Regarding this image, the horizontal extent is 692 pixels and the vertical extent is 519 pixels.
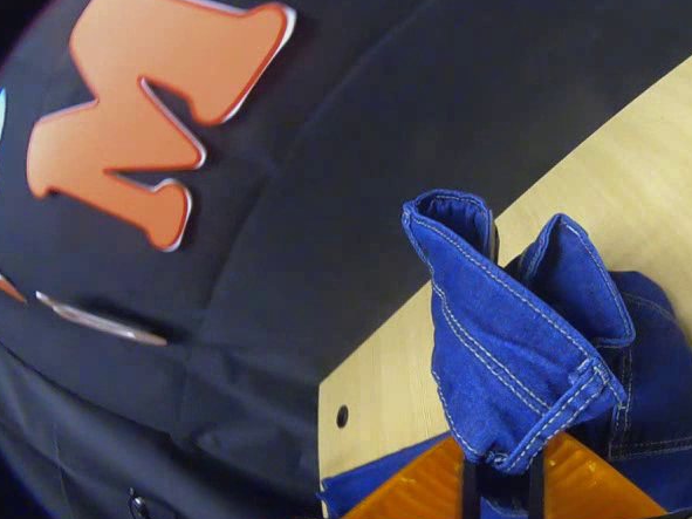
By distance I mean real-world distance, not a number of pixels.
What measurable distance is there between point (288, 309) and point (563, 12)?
60.8cm

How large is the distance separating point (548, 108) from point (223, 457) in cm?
120.6

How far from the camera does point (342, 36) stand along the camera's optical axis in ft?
0.986

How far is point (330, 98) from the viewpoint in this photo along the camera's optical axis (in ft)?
1.154

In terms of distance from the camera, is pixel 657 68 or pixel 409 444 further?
pixel 409 444

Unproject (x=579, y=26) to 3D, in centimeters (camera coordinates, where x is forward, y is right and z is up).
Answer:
(26.8, 20.9, 29.1)

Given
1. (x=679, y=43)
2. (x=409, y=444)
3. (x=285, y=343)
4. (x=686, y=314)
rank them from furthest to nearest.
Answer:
1. (x=285, y=343)
2. (x=409, y=444)
3. (x=679, y=43)
4. (x=686, y=314)

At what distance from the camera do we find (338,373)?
80.0 cm

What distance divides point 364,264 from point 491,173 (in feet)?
0.756

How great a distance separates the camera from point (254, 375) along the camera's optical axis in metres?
0.848

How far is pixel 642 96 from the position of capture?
1.074 ft

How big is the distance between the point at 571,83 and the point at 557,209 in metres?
0.179

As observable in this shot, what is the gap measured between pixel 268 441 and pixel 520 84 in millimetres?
1057

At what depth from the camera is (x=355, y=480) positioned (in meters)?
0.564

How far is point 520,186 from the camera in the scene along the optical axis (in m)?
0.445

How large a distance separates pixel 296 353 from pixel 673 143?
75.0 cm

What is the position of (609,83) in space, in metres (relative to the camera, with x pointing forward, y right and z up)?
(0.318, 0.285, 0.250)

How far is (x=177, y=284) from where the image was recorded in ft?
1.826

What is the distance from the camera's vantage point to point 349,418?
2.227ft

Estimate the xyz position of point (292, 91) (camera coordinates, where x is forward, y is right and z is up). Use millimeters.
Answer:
(344, -69, 185)

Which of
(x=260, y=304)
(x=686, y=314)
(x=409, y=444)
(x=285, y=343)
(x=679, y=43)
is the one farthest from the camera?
(x=285, y=343)

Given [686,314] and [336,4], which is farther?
[336,4]

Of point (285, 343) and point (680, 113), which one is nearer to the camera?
point (680, 113)
